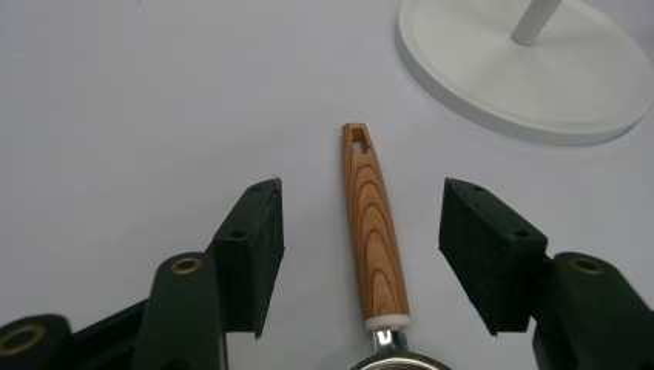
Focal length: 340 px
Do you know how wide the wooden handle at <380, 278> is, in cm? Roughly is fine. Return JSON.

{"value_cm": 2}

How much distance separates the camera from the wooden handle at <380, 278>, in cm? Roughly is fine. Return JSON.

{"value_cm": 15}

